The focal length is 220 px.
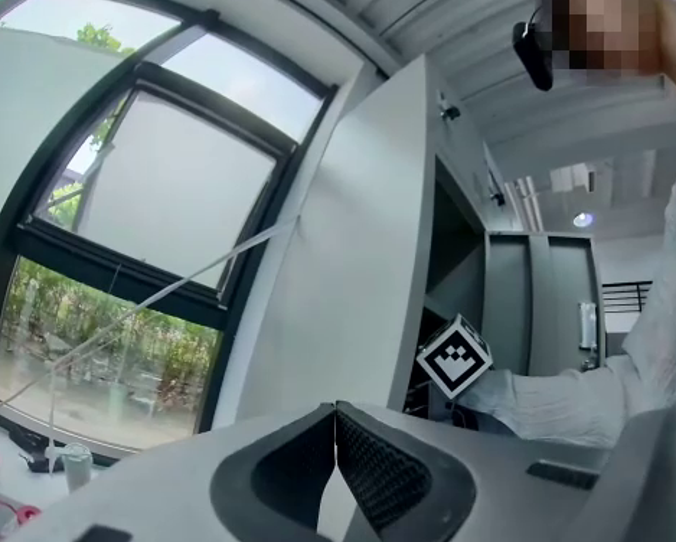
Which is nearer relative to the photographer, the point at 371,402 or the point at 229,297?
the point at 371,402

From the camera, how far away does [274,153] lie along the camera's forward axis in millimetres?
974

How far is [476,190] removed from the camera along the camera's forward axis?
0.451 meters

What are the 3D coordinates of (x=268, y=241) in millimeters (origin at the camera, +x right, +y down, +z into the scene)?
(-268, -118, 827)

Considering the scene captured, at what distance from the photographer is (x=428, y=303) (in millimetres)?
352

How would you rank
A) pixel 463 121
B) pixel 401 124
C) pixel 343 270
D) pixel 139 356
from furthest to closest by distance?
pixel 139 356 → pixel 463 121 → pixel 401 124 → pixel 343 270

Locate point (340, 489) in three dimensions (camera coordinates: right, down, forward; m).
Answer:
(0.006, 0.228, 0.164)

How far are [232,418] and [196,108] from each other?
1.231 m

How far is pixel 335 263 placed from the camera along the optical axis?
36.9 centimetres

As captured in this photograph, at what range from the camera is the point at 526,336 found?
334 mm

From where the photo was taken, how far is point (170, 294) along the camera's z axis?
61.6 centimetres

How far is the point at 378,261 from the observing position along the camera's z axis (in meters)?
0.285

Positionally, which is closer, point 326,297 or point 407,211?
point 407,211

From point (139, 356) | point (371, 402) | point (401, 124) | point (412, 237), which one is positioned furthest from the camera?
point (139, 356)

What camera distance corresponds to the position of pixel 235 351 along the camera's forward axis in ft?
2.140

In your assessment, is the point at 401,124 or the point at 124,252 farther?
the point at 124,252

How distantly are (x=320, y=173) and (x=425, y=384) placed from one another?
63.4 cm

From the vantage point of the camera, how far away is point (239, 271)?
772mm

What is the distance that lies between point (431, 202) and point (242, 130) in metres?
0.985

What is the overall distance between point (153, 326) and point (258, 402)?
56.9 centimetres

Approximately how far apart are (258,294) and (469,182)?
649 mm

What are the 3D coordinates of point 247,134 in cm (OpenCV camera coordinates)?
(-40.8, -64.0, 89.1)

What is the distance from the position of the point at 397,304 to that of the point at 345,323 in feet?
0.272
